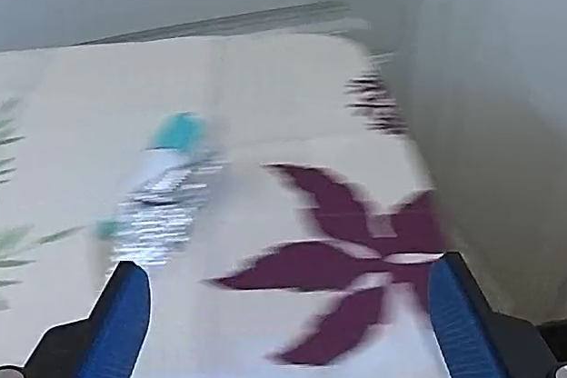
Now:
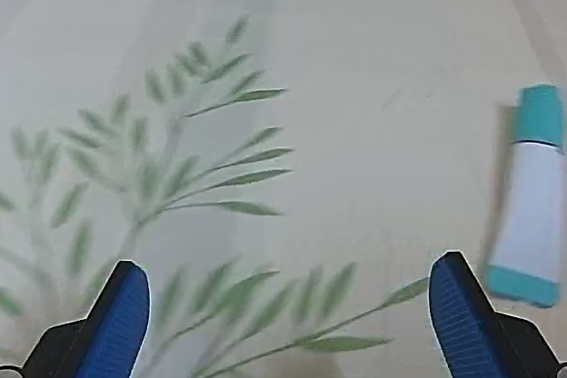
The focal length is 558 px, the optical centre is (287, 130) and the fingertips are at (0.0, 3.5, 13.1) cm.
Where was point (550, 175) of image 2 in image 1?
[165, 169]
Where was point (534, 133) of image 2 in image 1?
[162, 143]
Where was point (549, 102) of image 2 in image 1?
[180, 124]
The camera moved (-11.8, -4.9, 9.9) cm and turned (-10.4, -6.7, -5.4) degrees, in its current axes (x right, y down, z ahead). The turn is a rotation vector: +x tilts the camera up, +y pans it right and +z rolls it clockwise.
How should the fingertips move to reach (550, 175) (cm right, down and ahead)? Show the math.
Match in image 1: (165, 169)
Lens distortion: too large to triangulate
Depth by eye ~ 17.0 cm
Right of the camera ~ 8.7 cm
Down from the camera ~ 1.5 cm
Offset = (right, down, depth) - fingertips = (8.7, 1.5, 17.0) - (0.0, 3.5, 13.1) = (8.7, -2.0, 3.9) cm
Would closing now pinch that exact spot? no
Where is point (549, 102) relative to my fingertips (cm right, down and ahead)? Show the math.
Match in image 1: (180, 124)
Lens distortion: too large to triangulate
Depth by eye ~ 19.3 cm
Right of the camera ~ 9.8 cm
Down from the camera ~ -1.1 cm
Offset = (right, down, depth) - fingertips = (9.8, -1.1, 19.3) - (0.0, 3.5, 13.1) = (9.8, -4.6, 6.2) cm
Would closing now pinch that exact spot? no
